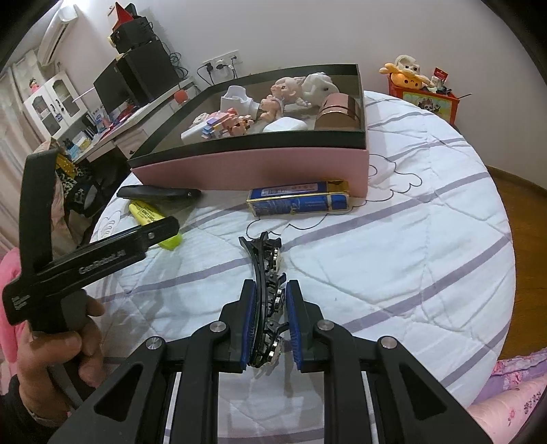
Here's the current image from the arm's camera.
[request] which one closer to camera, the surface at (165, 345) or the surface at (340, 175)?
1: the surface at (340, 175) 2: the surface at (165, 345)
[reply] 2
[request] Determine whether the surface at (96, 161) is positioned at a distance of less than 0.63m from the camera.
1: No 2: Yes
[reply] 1
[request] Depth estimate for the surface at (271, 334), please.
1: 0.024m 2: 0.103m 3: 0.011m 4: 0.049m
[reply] 2
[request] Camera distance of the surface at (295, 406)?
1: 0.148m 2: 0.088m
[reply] 2
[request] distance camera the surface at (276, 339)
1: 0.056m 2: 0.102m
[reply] 2
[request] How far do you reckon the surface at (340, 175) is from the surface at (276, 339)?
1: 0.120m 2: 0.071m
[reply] 1
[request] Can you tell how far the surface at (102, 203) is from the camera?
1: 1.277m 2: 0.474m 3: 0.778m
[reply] 1
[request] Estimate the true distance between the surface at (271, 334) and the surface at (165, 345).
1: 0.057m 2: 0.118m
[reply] 1
